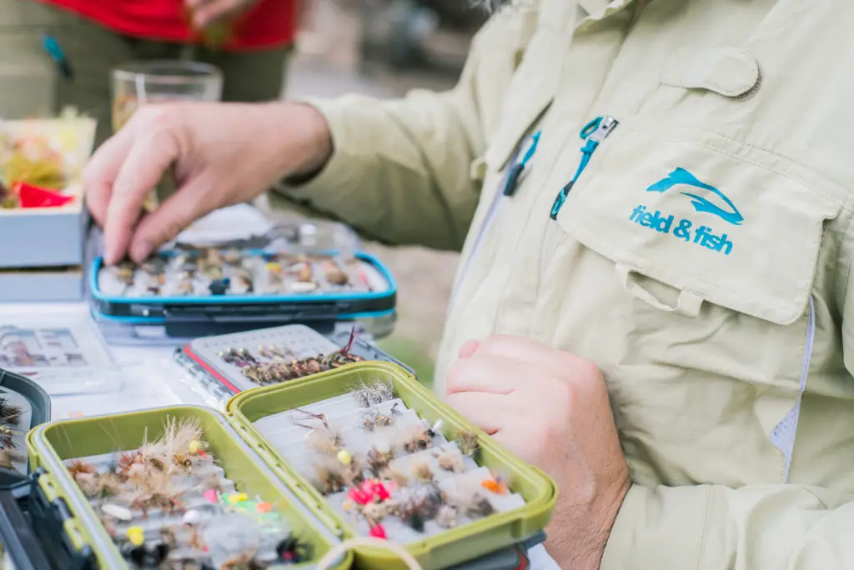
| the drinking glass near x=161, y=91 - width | 8.6 cm |
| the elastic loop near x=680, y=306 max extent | 4.6 cm |
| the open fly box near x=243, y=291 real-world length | 17.9 cm |
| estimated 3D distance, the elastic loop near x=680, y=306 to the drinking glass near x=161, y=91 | 54.2 cm |
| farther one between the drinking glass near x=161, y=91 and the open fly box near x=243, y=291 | the drinking glass |
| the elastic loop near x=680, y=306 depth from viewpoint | 70.9 cm |
